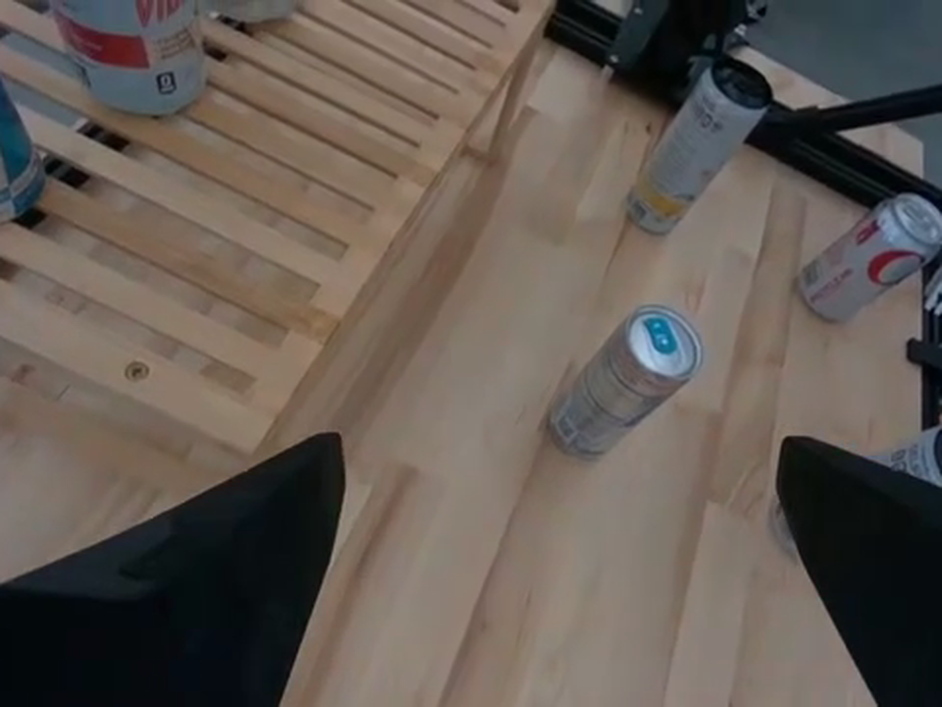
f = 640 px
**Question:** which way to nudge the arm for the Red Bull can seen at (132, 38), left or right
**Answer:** left

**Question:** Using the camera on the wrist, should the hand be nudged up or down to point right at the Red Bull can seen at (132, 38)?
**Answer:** up

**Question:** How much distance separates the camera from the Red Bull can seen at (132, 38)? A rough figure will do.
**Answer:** 26cm

